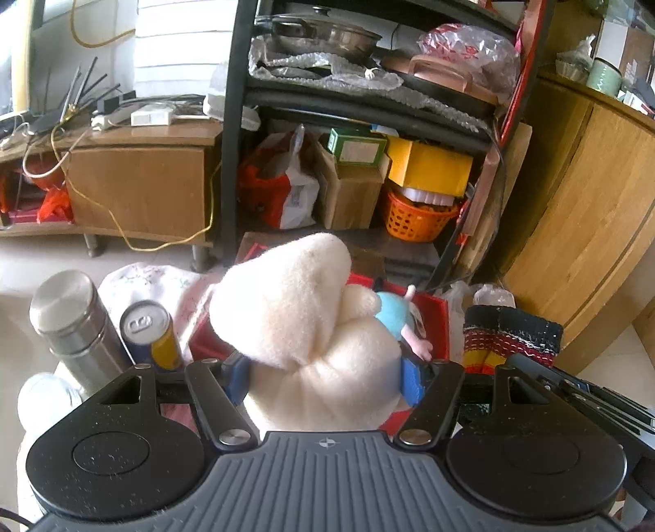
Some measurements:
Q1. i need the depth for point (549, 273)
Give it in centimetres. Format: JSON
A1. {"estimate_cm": 63.8}

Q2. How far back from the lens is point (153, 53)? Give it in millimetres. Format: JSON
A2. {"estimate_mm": 613}

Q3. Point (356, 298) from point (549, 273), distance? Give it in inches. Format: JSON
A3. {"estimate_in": 29.8}

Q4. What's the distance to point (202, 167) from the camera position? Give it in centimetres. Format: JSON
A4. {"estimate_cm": 57.3}

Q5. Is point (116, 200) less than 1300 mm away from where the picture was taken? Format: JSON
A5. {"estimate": true}

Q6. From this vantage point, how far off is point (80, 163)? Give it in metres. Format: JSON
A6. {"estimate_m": 0.519}

